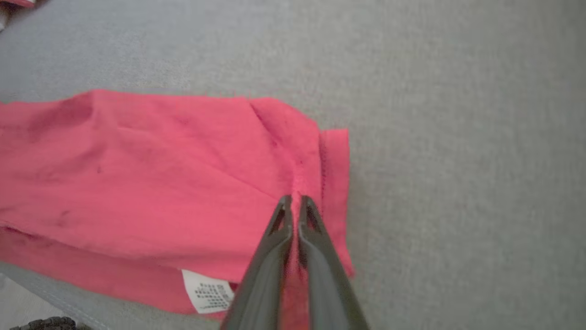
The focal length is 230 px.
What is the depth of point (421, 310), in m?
0.126
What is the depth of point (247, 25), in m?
0.180
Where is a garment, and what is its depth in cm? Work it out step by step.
Pixel: (160, 170)
Opposite edges: (170, 311), (181, 96)
Size in the image = √((181 - 170)² + (311 - 96)²) = 215 px
Actual size ≈ 15.5 cm
Depth = focal length × actual size / size in the image = 230 × 15.5 / 215 = 16.6 cm
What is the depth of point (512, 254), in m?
0.128
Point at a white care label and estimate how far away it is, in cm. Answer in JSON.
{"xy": [208, 292], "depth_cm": 14.7}
